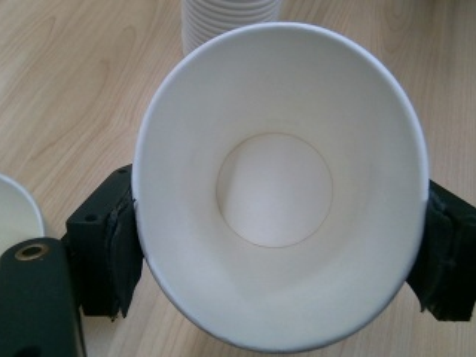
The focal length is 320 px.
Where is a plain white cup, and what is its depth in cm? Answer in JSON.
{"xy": [280, 173], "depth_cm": 11.6}
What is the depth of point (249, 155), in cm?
11.7
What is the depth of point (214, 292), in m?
0.084
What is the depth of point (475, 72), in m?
0.298
